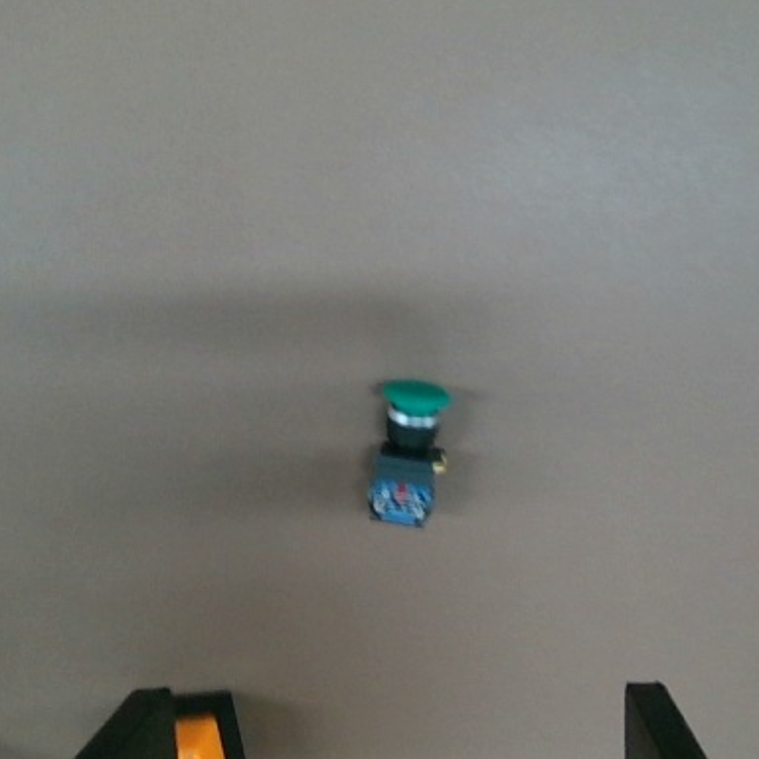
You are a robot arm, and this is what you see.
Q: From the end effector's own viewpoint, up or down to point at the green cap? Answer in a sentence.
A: From the wrist cam's viewpoint, getting the tool on the green cap means going up.
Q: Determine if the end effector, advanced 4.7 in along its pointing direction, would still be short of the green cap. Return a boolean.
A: True
